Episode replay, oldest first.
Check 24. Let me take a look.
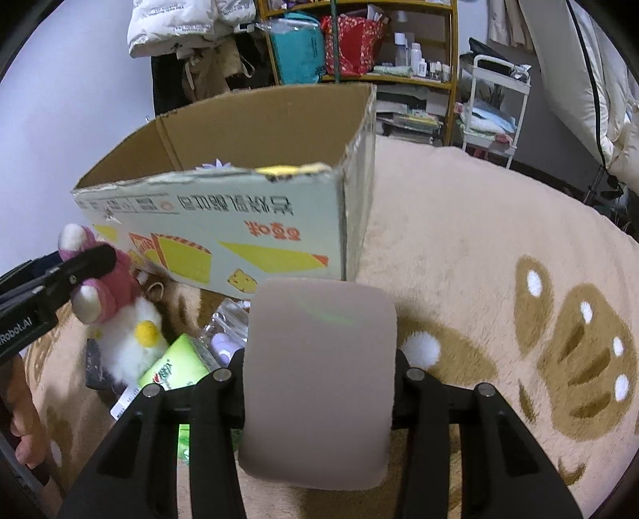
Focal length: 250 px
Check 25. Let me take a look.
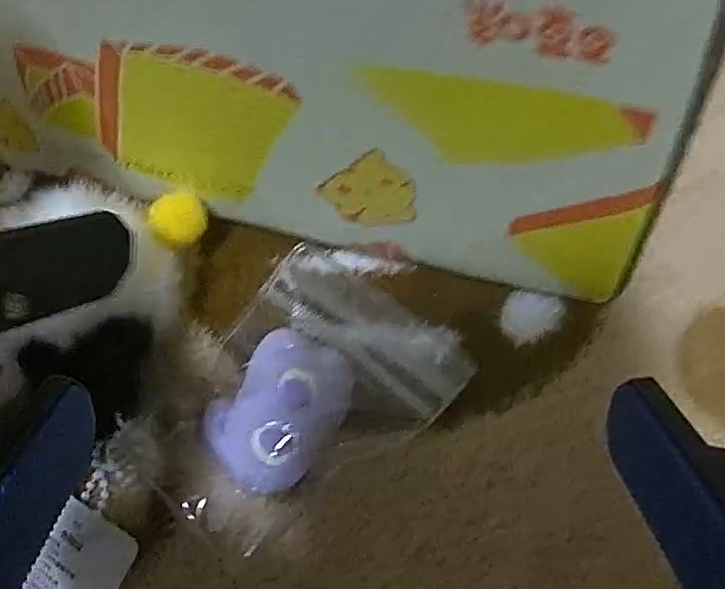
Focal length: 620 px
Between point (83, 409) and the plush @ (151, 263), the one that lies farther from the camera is the plush @ (151, 263).
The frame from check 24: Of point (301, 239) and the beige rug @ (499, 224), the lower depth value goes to point (301, 239).
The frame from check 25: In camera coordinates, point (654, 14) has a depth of 77 millimetres.
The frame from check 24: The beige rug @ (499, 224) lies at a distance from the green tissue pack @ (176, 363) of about 294 millimetres.
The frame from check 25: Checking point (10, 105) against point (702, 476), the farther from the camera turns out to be point (10, 105).
